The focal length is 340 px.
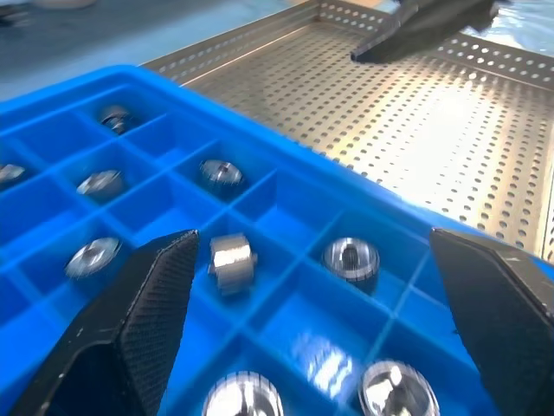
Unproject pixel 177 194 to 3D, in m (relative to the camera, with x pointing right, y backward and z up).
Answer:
(-0.070, -0.237, 0.012)

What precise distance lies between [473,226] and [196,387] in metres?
0.246

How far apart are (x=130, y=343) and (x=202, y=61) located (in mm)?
440

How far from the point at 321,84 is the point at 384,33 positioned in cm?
30.6

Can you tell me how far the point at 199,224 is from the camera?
0.237m

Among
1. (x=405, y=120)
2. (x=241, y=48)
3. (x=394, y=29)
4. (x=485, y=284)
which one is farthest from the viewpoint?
(x=241, y=48)

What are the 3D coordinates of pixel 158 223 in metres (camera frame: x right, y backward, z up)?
(-0.084, -0.239, -0.008)

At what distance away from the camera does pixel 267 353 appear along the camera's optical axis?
0.160 meters

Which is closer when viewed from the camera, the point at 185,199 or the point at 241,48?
the point at 185,199

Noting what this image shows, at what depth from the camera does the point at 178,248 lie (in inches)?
3.47

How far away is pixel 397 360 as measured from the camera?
184mm

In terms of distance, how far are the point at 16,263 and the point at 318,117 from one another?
1.004 feet

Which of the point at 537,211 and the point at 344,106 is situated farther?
the point at 344,106

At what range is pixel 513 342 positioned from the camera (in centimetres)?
6.6

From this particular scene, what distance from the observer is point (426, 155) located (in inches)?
13.47

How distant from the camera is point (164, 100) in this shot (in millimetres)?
273

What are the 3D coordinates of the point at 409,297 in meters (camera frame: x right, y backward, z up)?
(0.082, -0.211, -0.054)

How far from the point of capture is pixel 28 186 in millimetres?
215

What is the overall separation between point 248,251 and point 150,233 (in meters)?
0.078

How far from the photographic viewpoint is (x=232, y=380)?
0.512 ft

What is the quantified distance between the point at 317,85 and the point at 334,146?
138 millimetres

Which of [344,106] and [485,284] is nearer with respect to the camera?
[485,284]

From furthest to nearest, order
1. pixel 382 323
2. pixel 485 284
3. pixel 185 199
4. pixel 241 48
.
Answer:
1. pixel 241 48
2. pixel 185 199
3. pixel 382 323
4. pixel 485 284
